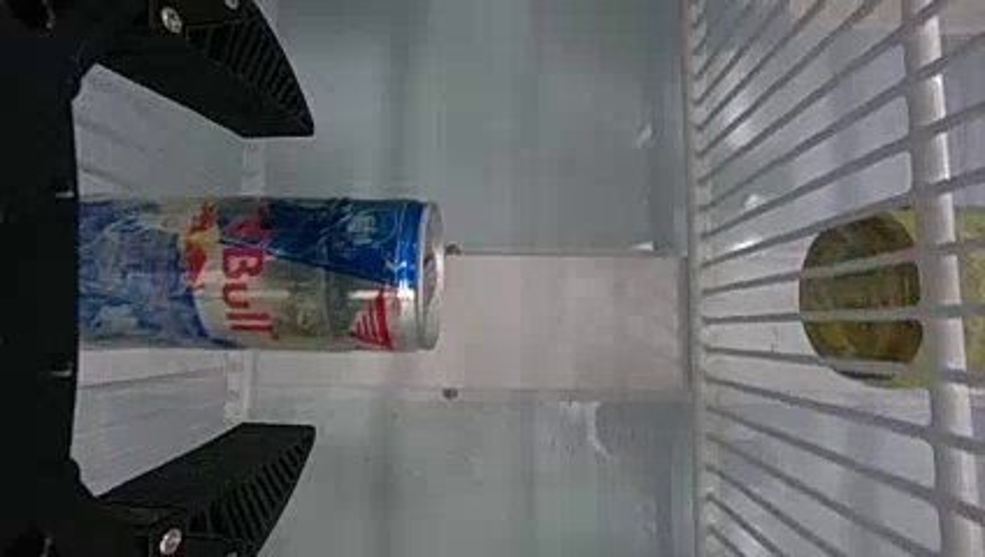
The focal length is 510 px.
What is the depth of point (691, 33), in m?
0.318
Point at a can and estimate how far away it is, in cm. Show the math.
Location: (314, 275)
Edge pixels: (260, 346), (263, 198)
Span in pixels = sqrt((263 - 260)**2 + (346 - 198)**2) = 148 px
Physical span ~ 4.7 cm
Depth = focal length * physical span / span in pixels = 510 * 4.7 / 148 = 16.2 cm
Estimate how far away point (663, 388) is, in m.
0.307
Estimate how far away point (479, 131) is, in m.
0.332
